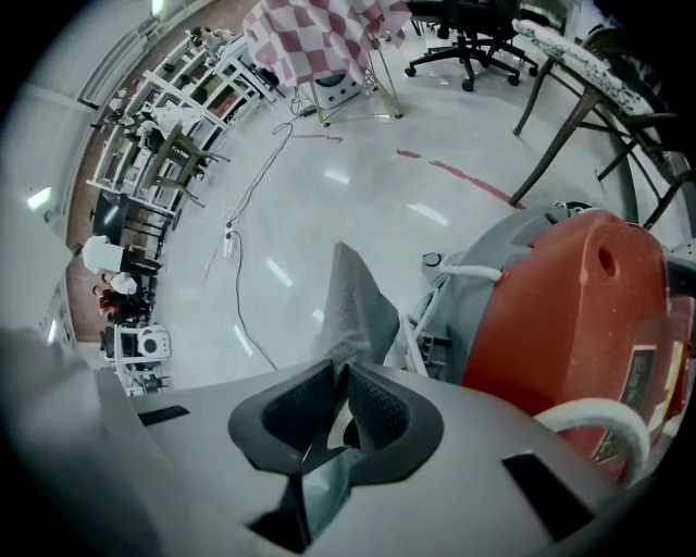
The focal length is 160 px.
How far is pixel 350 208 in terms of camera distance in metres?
0.566

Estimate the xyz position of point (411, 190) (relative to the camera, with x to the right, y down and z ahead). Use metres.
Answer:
(0.217, -0.299, 0.482)

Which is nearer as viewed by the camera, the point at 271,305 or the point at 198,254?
the point at 271,305

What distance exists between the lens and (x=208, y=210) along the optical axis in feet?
3.943

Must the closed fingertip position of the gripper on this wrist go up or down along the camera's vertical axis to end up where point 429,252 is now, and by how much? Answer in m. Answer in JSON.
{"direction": "up", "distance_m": 0.136}

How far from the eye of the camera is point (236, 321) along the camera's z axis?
75.5 centimetres

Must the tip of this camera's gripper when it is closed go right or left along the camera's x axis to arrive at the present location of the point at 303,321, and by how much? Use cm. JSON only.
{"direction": "left", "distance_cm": 14.3}

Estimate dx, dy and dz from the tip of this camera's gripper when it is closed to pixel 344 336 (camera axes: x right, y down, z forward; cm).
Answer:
(0.6, -1.4, 0.7)

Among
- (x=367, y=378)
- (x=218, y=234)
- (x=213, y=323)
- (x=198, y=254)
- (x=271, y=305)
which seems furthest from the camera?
(x=198, y=254)

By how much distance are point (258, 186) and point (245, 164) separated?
0.457 m

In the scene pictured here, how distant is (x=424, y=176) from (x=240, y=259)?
0.922m

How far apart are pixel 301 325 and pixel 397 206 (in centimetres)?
52.9

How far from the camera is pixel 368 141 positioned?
57.9cm

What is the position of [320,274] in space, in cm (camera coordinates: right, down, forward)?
(-8.9, -2.6, 57.8)

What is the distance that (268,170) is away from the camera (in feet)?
2.782

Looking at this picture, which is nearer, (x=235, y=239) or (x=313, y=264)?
(x=313, y=264)

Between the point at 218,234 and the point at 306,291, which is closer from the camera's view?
the point at 306,291

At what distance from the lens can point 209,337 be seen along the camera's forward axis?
87.7cm

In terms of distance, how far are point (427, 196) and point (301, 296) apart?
0.551 meters

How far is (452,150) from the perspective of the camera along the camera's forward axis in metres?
0.434

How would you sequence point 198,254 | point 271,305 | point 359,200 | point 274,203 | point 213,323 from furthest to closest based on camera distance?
point 198,254 > point 213,323 > point 274,203 > point 271,305 > point 359,200

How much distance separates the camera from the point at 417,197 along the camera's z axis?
472 millimetres

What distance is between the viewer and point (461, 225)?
0.408m

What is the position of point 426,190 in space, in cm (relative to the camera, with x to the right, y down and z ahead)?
(26.1, -29.2, 46.1)

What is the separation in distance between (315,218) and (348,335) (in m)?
0.598

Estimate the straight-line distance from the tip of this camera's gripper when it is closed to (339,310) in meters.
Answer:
0.035

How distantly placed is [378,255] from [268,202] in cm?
67.1
